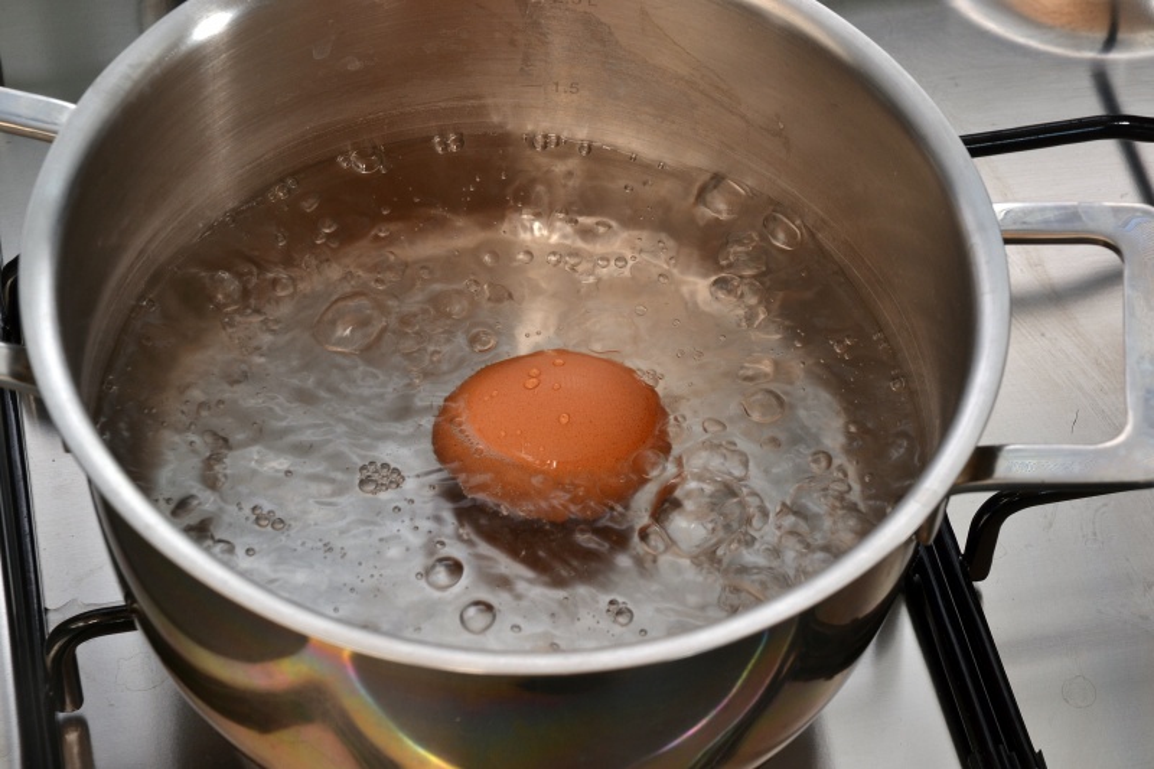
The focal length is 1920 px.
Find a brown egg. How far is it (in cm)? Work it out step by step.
Location: (551, 433)
Endpoints: (433, 436), (667, 433)
Apparent size = sqrt((667 - 433)^2 + (436 - 433)^2) = 234 px
True size: about 5.3 cm
Distance from the camera = focal length * true size / apparent size = 1920 * 5.3 / 234 = 43.5 cm
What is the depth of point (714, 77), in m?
0.478
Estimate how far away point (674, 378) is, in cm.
46.6
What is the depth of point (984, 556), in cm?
46.2
